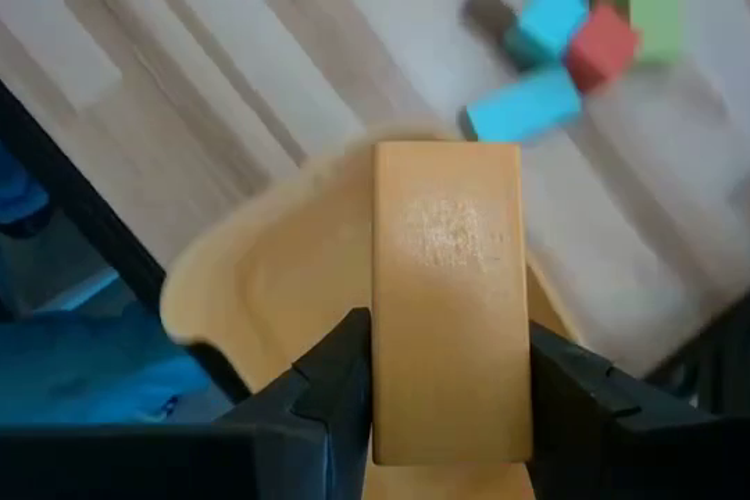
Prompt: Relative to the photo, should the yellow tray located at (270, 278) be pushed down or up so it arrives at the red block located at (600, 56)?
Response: Up

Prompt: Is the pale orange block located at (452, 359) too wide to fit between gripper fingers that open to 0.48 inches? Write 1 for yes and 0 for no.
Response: 1

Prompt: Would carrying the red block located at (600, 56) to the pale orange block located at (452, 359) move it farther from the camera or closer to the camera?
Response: Closer

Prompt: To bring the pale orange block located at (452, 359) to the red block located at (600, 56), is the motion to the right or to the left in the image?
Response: Right

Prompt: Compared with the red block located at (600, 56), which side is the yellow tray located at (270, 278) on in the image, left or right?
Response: Left

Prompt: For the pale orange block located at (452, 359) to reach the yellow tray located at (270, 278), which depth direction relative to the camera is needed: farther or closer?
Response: Farther

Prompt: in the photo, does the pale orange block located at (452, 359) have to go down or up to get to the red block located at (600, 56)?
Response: Up

